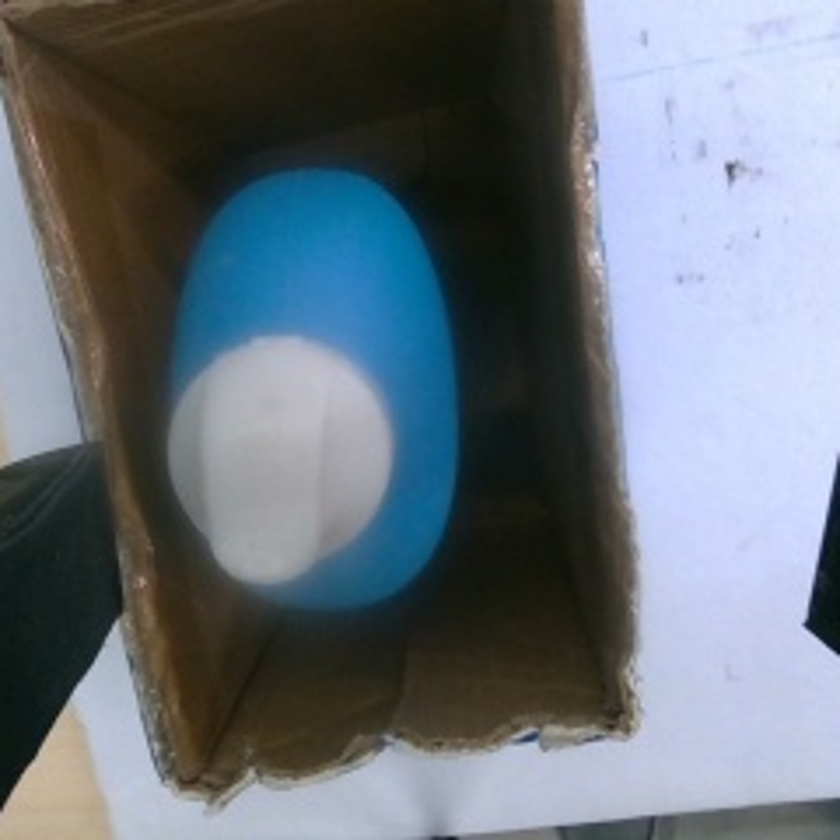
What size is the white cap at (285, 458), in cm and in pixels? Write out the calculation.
True size: about 3.2 cm
Edges: (217, 356), (343, 545)
Size in pixels = sqrt((343 - 217)^2 + (545 - 356)^2) = 227 px
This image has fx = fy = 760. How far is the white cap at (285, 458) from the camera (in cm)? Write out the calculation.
Distance from the camera = focal length * true size / size in pixels = 760 * 3.2 / 227 = 10.7 cm
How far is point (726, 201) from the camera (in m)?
0.280
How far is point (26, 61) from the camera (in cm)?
13.2
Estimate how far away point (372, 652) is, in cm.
19.6
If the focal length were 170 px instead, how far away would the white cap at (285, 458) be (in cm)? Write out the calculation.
Distance from the camera = focal length * true size / size in pixels = 170 * 3.2 / 227 = 2.4 cm
